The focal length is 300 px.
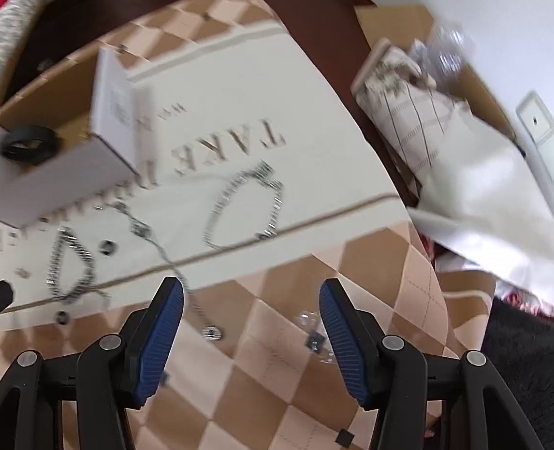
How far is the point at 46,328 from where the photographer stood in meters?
0.211

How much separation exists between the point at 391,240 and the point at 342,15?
108.8 centimetres

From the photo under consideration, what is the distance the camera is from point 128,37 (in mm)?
315

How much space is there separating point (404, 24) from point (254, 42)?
53.6 cm

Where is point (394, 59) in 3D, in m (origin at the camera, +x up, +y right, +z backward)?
(0.346, 0.259, -0.531)

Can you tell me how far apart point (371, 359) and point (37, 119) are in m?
0.387

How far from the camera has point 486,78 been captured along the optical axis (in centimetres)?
52.9

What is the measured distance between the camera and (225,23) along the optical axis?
303 millimetres

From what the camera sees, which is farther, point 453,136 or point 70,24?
point 70,24

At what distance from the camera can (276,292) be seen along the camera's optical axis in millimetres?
213

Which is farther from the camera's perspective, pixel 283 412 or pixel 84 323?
pixel 84 323

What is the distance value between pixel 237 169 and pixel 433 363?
20.7 centimetres

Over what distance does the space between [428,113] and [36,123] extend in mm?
664

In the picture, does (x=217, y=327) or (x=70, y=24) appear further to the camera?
(x=70, y=24)

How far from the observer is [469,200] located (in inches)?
18.65

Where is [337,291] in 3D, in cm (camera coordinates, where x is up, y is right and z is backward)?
(-2.4, 2.2, -10.3)

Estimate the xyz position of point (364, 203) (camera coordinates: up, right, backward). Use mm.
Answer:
(16, 69, -226)

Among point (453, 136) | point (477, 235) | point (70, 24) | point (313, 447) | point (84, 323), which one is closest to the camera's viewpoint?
point (313, 447)

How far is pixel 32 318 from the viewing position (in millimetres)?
214

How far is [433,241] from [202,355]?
534 millimetres

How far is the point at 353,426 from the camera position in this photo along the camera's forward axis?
179mm

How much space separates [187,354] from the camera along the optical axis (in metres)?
0.202

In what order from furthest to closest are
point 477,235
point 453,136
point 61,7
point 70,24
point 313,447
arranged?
point 61,7, point 70,24, point 453,136, point 477,235, point 313,447
